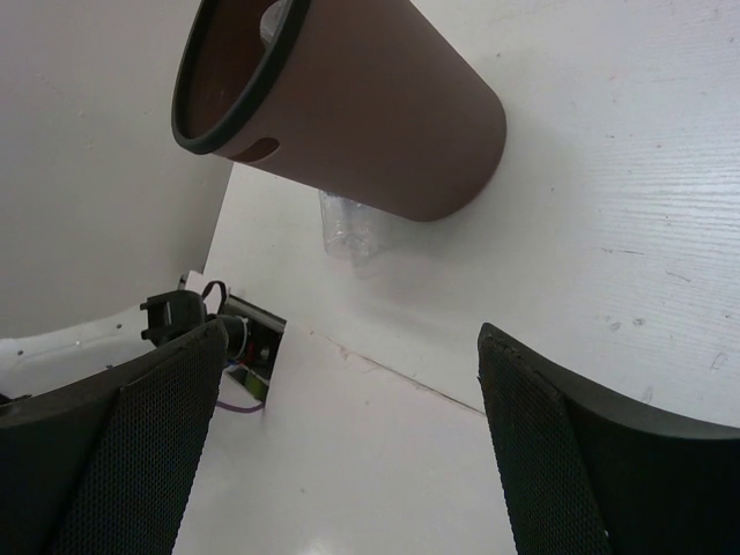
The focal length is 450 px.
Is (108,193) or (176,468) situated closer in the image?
(176,468)

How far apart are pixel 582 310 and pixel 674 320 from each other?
6.2cm

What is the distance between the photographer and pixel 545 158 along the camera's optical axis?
15.52 inches

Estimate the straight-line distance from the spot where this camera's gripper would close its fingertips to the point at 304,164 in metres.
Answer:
0.224

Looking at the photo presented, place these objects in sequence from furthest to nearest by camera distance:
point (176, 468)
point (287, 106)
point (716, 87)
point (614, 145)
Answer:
point (614, 145) → point (716, 87) → point (287, 106) → point (176, 468)

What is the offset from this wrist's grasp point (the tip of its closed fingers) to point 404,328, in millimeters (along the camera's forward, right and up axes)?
(327, 42, -30)

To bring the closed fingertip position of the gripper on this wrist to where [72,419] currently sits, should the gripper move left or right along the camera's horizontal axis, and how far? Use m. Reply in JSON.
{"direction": "left", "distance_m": 0.043}

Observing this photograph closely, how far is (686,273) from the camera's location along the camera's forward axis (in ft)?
0.991

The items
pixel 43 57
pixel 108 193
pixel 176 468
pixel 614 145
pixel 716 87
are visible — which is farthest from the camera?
pixel 108 193

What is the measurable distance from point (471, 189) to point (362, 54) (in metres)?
0.179

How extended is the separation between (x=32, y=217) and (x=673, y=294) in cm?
91.1

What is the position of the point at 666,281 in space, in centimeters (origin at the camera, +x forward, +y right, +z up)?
(30.9, 20.4, 0.2)

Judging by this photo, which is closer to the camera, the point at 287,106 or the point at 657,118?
the point at 287,106

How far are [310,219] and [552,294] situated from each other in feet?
1.236

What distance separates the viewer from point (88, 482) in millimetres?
78

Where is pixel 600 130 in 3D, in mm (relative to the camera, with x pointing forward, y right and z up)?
(363, 186, 125)

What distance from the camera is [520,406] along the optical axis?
105 millimetres

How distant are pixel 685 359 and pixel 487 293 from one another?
0.160m

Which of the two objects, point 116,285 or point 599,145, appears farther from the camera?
point 116,285

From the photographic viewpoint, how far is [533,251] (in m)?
0.386

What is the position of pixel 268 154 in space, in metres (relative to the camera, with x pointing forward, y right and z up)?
(0.323, -0.073, 0.093)

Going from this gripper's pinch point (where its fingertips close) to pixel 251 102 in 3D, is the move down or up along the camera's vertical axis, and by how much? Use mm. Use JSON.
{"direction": "up", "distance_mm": 127}

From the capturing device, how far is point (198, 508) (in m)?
0.720

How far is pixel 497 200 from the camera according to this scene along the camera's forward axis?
1.384ft

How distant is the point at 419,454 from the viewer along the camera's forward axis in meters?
0.430

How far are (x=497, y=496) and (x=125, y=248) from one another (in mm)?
803

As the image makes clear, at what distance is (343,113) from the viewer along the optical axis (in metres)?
0.308
